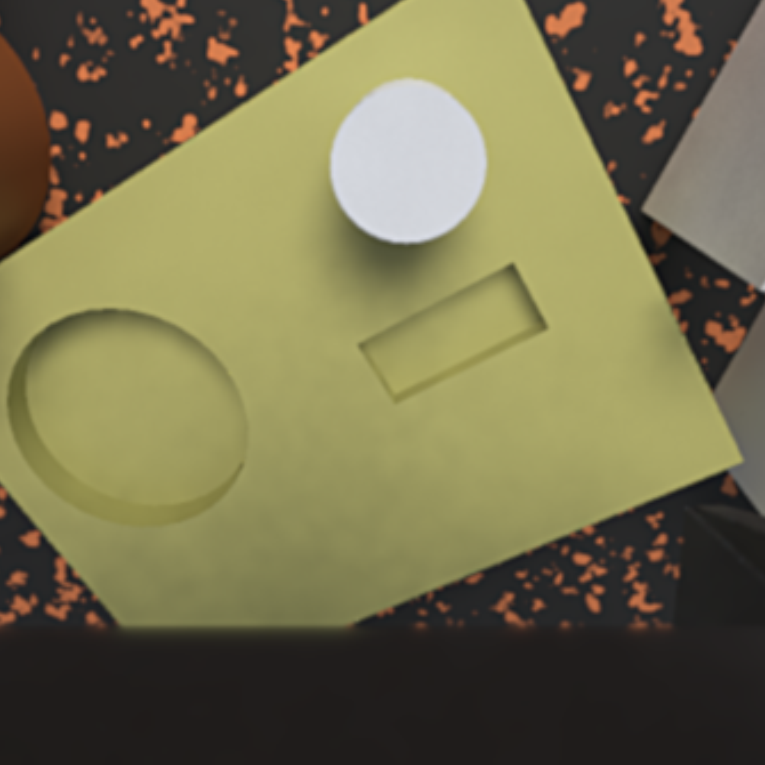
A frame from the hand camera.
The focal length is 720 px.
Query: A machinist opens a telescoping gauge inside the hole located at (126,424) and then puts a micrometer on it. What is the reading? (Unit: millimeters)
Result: 54 mm
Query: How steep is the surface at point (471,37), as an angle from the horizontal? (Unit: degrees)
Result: 0 degrees
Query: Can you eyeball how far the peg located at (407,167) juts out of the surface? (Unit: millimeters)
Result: 25 mm
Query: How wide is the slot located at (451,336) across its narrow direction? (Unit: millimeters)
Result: 16 mm
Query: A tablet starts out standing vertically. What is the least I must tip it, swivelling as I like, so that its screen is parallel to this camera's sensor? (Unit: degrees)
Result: 65 degrees
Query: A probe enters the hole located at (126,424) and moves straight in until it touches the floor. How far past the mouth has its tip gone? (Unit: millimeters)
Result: 9 mm
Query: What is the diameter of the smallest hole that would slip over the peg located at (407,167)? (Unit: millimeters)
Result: 24 mm
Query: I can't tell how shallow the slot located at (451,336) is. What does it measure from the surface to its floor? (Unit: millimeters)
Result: 5 mm
